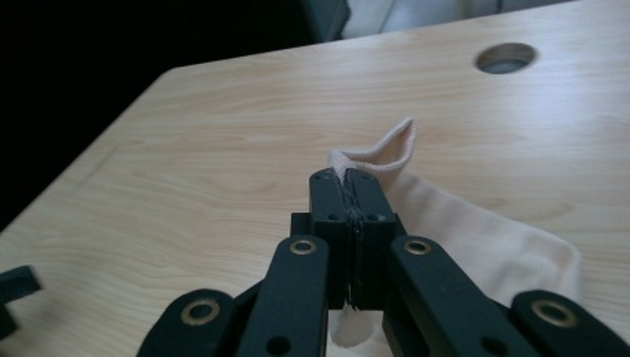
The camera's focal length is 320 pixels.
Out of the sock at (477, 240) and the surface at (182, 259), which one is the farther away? It would be the surface at (182, 259).
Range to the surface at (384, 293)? Its depth is about 76mm.
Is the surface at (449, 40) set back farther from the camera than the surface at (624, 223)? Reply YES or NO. YES
